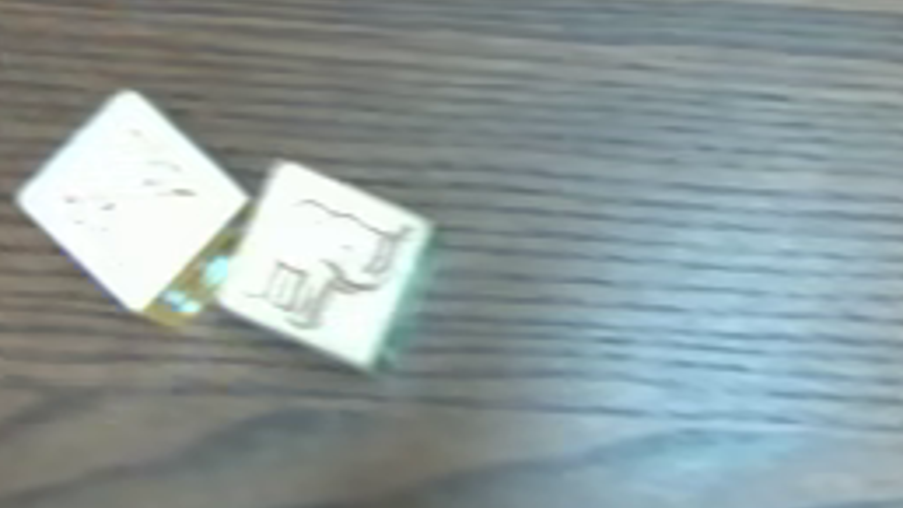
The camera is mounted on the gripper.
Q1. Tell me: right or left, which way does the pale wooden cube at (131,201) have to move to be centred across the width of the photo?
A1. right

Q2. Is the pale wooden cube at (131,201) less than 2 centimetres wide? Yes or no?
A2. no

